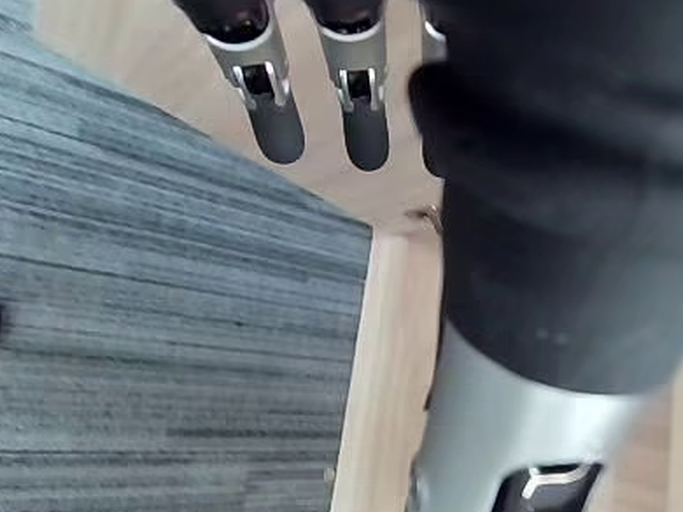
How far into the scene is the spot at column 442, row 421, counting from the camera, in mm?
82mm
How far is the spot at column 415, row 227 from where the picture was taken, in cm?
65.6cm
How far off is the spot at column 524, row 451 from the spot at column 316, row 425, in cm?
67.0cm
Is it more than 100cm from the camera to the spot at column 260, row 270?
no
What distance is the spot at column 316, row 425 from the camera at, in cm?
70.6cm
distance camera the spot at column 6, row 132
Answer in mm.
585mm
